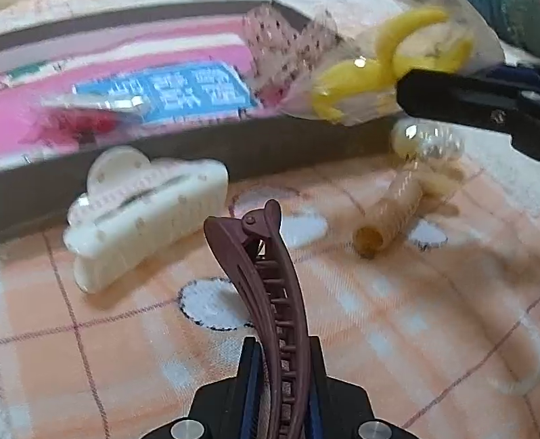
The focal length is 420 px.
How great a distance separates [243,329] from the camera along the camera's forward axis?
14.8 cm

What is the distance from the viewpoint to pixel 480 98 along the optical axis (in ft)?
0.40

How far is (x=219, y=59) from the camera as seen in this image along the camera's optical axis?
33.5 centimetres

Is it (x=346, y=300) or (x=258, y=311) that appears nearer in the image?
(x=258, y=311)

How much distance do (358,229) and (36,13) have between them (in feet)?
1.63

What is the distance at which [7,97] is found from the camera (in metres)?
0.27

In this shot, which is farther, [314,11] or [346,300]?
[314,11]

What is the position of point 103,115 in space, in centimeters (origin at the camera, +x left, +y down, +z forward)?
(9.6, -6.2, 22.5)

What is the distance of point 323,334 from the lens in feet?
0.49

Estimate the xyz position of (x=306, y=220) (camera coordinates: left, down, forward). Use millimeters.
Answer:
(-17, 0, 202)

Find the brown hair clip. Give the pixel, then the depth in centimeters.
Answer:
(272, 334), 9.9 centimeters

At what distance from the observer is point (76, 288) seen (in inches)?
5.95

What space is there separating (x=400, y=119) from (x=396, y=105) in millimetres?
98

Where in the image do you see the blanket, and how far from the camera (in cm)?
(415,308), 16.2 cm

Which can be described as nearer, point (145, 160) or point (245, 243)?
point (245, 243)

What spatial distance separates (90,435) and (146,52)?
31.5cm

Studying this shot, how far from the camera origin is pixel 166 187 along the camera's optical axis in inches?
6.53

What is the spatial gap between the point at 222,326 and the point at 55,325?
6.4 centimetres

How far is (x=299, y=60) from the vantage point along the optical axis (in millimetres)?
291
